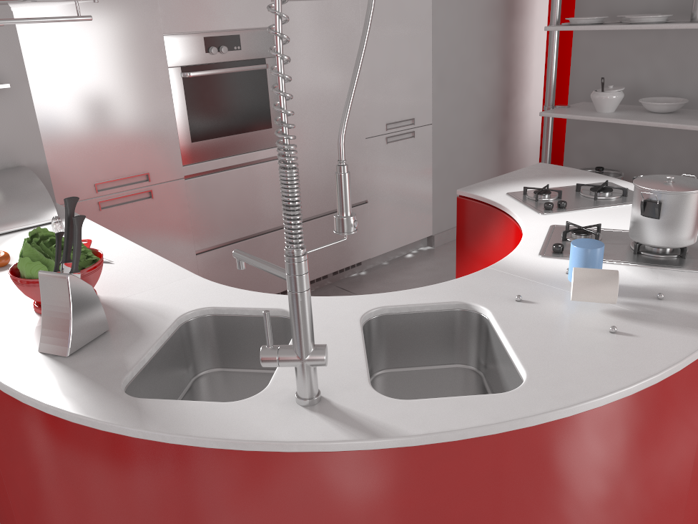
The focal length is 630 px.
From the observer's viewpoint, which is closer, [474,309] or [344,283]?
[474,309]

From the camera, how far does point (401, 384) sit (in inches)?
62.5

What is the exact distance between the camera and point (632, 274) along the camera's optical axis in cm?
169

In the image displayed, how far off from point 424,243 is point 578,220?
2.36 m

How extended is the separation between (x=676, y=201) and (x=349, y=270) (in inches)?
99.2

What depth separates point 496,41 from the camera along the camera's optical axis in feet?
14.4

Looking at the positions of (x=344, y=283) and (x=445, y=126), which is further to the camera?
(x=445, y=126)

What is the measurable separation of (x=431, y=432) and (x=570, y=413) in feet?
0.88

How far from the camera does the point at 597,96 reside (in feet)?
12.5

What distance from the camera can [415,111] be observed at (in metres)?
4.03

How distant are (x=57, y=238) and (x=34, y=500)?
23.6 inches

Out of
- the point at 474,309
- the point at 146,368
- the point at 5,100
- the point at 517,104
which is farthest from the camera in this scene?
the point at 517,104

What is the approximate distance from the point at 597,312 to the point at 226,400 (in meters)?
0.92

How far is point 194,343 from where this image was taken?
1.64 metres

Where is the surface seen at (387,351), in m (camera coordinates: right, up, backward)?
(0.10, -0.23, -1.63)

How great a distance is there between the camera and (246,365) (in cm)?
168

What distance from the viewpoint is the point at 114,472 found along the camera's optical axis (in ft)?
4.02

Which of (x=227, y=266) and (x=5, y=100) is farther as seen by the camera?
(x=227, y=266)

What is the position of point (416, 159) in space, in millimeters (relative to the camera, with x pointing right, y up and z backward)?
(442, 670, -4142)

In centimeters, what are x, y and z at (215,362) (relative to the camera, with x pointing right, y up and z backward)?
(-35, -27, -169)

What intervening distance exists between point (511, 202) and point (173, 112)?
1.61 m

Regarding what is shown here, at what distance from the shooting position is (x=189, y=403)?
48.4 inches

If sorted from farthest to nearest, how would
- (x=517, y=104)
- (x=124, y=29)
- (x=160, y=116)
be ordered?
(x=517, y=104) → (x=160, y=116) → (x=124, y=29)
